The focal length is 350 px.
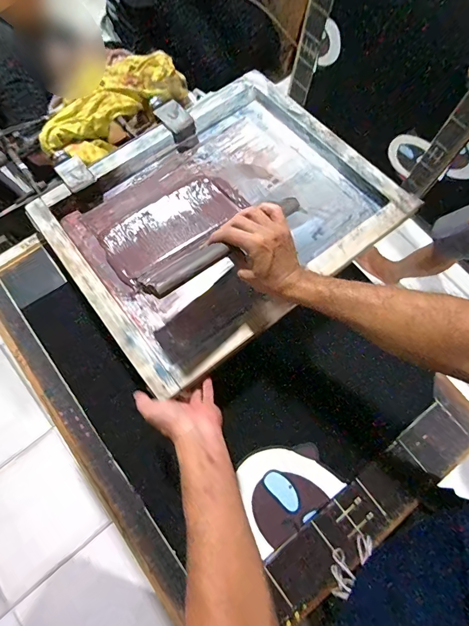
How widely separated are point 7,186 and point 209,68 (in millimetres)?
1196

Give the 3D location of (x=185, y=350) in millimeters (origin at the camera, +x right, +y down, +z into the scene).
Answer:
(-80, 61, 579)

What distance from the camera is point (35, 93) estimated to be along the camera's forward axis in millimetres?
1187

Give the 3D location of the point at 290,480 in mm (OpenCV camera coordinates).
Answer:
(94, 279, 592)

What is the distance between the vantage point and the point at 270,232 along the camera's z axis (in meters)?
0.467

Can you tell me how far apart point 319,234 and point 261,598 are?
546mm

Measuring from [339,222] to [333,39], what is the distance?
1.144 meters

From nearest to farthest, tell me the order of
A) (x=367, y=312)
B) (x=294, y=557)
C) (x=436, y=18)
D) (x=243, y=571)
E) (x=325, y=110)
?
(x=243, y=571) → (x=367, y=312) → (x=294, y=557) → (x=436, y=18) → (x=325, y=110)

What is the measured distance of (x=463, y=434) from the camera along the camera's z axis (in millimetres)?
614

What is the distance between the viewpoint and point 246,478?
583 mm

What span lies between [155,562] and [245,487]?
175mm

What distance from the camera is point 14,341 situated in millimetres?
648

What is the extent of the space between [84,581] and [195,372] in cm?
117.2

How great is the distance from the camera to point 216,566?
32.6 centimetres

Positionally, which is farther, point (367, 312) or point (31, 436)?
point (31, 436)

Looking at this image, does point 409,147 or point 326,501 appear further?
point 409,147

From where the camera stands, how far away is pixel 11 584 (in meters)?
1.204

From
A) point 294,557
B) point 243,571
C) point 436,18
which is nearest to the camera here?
point 243,571

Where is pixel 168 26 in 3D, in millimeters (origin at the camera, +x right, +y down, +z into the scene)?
(-314, -1352, 1675)

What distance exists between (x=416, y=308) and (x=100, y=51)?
1.489 m

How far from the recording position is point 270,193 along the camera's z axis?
0.699 m

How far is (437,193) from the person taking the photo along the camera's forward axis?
141.9cm

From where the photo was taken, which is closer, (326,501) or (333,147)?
(326,501)
